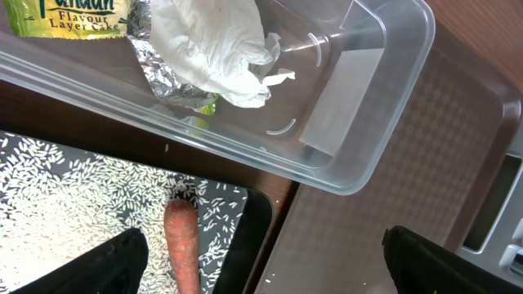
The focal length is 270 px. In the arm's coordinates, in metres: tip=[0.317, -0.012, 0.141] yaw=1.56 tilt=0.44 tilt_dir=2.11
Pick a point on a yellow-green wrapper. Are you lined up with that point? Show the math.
Yellow-green wrapper: pixel (75, 20)
Where the gripper would land: (198, 148)
Error right in the picture ≈ -0.077 m
Error up in the picture ≈ 0.095 m
Picture right, in the arm's axes = (cos(yaw), sin(yaw)) = (cos(1.56), sin(1.56)) = (0.011, 1.000)
Picture up, in the arm's axes = (-sin(yaw), cos(yaw)) = (-1.000, 0.011)
Move = error right × picture right + error up × picture up = -0.077 × (0.011, 1.000) + 0.095 × (-1.000, 0.011) = (-0.096, -0.076) m
Goal = tip + move = (0.317, -0.012) + (-0.096, -0.076) = (0.221, -0.088) m
Length of the move = √((-0.096)² + (-0.076)²) = 0.122 m
Lined up (within 0.02 m)? 0.122 ≥ 0.02, so no
